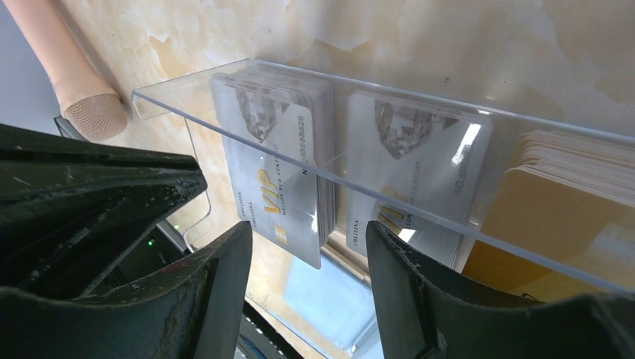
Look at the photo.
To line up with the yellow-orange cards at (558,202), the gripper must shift right.
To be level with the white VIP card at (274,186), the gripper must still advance 18 mm.
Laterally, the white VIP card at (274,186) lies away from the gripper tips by 17 mm to the left.
